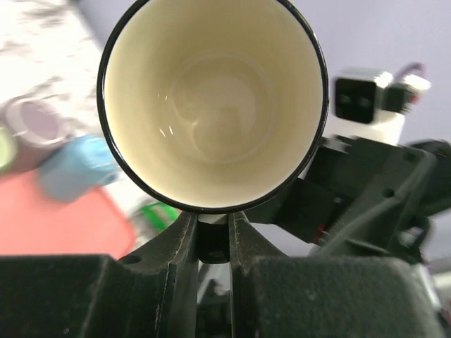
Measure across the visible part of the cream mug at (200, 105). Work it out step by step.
Real span ≈ 8.6 cm
Endpoints: (104, 105), (321, 105)
Span in the image = 321 - 104 = 217 px
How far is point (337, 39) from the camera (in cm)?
58.3
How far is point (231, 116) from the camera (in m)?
0.149
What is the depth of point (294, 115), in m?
0.129
